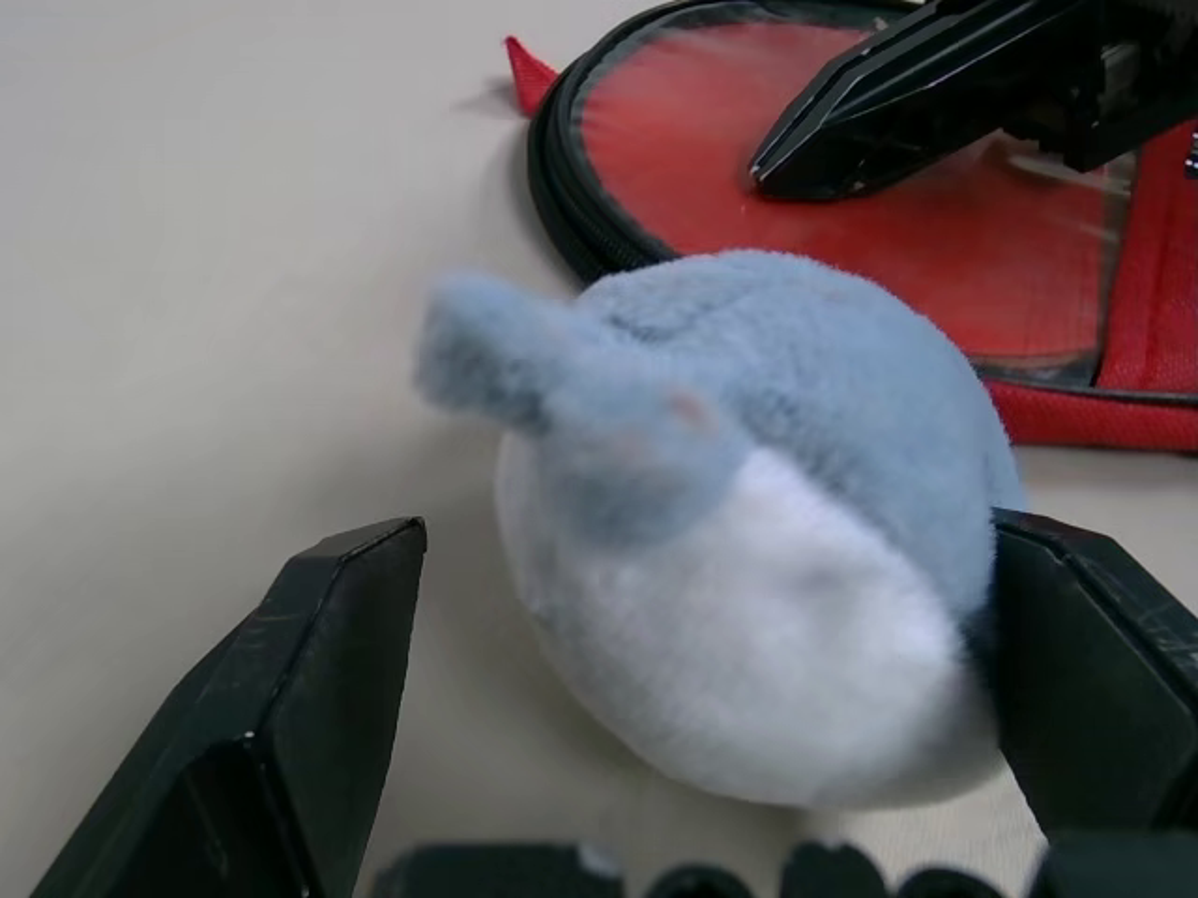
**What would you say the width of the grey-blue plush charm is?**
57 mm.

